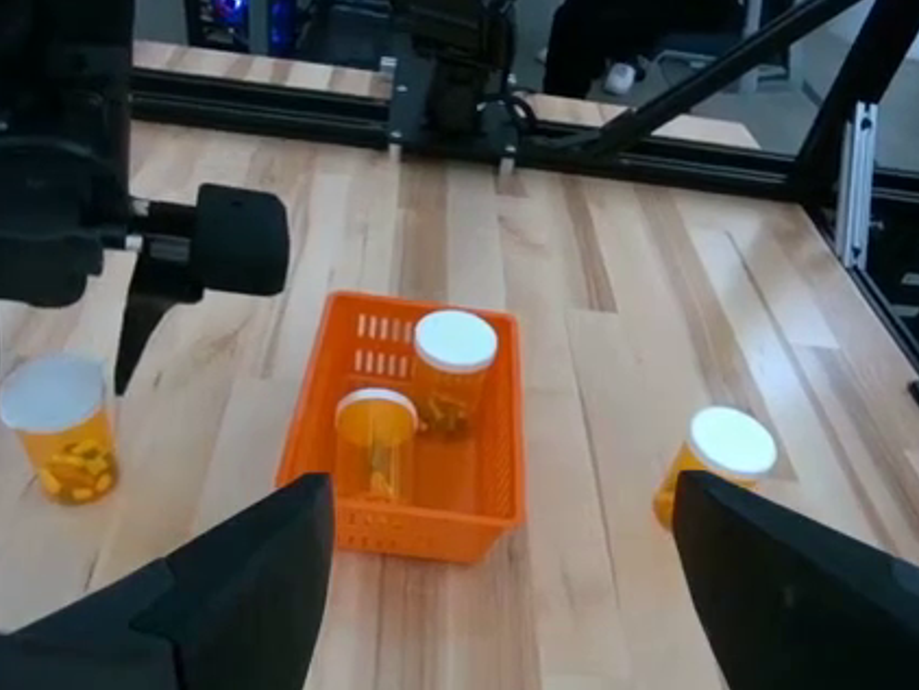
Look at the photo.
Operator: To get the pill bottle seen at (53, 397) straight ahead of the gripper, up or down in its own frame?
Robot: down
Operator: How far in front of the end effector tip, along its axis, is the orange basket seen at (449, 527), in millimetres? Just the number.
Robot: 187
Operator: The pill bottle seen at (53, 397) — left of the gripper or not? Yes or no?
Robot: Yes
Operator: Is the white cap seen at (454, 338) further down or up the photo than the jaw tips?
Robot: Up
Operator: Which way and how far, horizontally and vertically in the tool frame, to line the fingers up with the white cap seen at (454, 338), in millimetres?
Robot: left 7; down 54
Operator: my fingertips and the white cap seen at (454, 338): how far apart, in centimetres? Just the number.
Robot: 27.8
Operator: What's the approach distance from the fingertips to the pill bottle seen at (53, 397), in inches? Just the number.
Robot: 7.9
